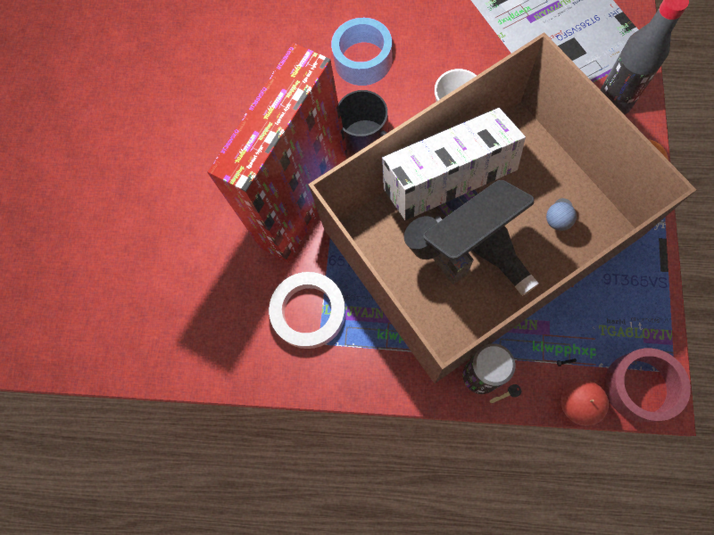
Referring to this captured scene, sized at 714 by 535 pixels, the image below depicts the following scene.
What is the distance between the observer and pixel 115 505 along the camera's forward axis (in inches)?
66.54

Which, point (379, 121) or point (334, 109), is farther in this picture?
point (379, 121)

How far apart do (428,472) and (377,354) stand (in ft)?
2.953

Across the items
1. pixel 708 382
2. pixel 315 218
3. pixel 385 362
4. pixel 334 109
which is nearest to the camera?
pixel 334 109

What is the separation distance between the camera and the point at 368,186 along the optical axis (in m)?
0.909

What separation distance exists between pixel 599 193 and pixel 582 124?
0.122m

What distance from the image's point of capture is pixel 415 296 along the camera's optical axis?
91.1 centimetres

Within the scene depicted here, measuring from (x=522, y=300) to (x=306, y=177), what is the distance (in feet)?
1.221

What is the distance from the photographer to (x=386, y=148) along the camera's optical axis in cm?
83.4

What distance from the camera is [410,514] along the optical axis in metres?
1.630

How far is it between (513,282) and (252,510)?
1154 millimetres

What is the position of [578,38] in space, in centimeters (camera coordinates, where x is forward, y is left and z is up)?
(102.7, -38.4, 39.7)

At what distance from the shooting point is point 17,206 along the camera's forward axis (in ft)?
3.307

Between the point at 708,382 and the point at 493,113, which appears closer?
the point at 493,113

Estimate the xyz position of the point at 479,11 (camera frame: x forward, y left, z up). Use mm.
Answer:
(1057, -219, 458)

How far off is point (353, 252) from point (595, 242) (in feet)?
1.287

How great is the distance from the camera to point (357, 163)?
820mm

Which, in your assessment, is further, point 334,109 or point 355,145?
point 355,145

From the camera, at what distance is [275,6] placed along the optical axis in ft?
3.581

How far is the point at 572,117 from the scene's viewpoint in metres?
0.891

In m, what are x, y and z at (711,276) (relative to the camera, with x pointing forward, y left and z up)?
(1.761, -1.055, -0.028)

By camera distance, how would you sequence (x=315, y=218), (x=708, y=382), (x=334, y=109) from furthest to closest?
1. (x=708, y=382)
2. (x=315, y=218)
3. (x=334, y=109)

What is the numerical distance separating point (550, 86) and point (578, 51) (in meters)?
0.183
